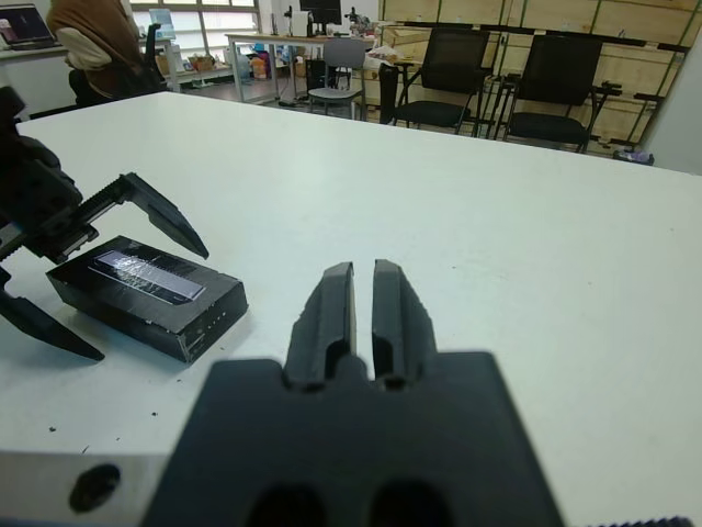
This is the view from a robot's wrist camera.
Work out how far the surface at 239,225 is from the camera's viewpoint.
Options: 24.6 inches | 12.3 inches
12.3 inches
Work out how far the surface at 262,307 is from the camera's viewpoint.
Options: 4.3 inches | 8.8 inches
8.8 inches
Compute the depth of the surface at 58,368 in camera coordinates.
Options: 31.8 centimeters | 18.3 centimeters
18.3 centimeters
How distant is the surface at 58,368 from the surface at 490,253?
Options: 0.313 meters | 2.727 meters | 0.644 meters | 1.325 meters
0.313 meters
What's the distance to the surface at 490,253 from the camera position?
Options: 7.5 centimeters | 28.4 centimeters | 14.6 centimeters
28.4 centimeters
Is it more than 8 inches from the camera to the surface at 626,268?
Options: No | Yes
Yes
